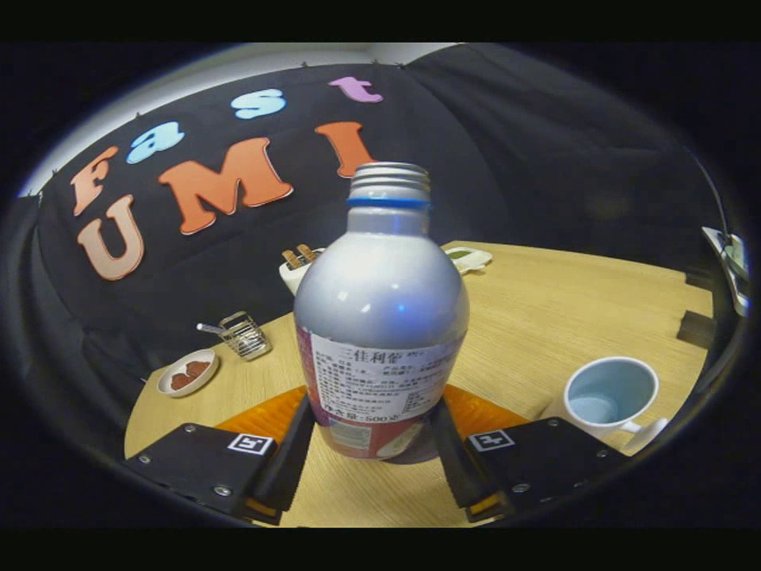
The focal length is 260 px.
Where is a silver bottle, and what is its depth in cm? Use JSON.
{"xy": [381, 317], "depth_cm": 7.5}
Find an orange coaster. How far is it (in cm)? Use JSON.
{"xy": [260, 416], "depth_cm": 10.1}
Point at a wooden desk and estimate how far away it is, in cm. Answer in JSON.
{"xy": [562, 317], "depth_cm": 24.9}
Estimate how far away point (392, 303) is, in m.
0.076
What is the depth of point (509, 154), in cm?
53.3
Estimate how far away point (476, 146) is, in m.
0.583
